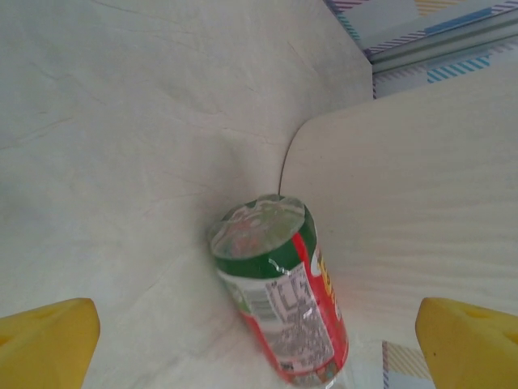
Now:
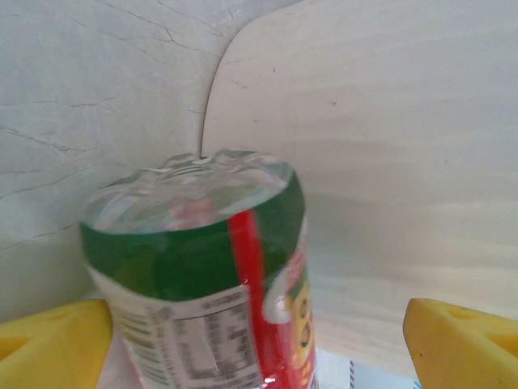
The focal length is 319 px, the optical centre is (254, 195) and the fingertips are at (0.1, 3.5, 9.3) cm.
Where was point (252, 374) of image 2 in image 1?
[311, 300]
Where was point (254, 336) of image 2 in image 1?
[309, 284]
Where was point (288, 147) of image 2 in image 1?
[329, 197]
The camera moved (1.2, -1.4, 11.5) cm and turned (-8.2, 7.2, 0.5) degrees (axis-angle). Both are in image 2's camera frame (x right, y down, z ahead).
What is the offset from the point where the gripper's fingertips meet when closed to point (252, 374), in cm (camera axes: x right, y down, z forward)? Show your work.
Match in image 1: (311, 300)
Lens distortion: small
Without the rotation = (311, 300) rotated by (8.2, -7.2, -0.5) degrees = (270, 250)
Disparity in y = 250 − 374 = -124 px
Pixels from centre = 250 − 195 = 55 px
Depth = (focal length × move down − pixels from centre × move ahead) / disparity = (319 × (-1.4) − 55 × 11.5) / (-124) = (-446.6 − 632.5) / (-124) = -1079.1 / (-124) = 8.7 cm
Right of the camera = (x − centre x) × depth / focal length = (252 − 254) × 8.7 / 319 = -0.1 cm
Down from the camera = (y − centre y) × depth / focal length = (374 − 195) × 8.7 / 319 = 4.9 cm
Offset = (right, down, depth) − fingertips = (-0.1, 4.9, 8.7) − (0.1, 3.5, 9.3) = (-0.2, 1.4, -0.6) cm
Between the fingers? maybe
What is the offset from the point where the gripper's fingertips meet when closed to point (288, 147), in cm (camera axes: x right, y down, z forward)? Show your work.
Match in image 1: (329, 197)
Lens distortion: small
Without the rotation = (329, 197) rotated by (8.2, -7.2, -0.5) degrees = (288, 151)
Disparity in y = 151 − 147 = 4 px, too small to triangulate
Depth by eye ≈ 12.4 cm
Right of the camera = (x − centre x) × depth / focal length = (288 − 254) × 12.4 / 319 = 1.3 cm
Down from the camera = (y − centre y) × depth / focal length = (147 − 195) × 12.4 / 319 = -1.9 cm
Offset = (right, down, depth) − fingertips = (1.3, -1.9, 12.4) − (0.1, 3.5, 9.3) = (1.2, -5.4, 3.1) cm
Between the fingers? no
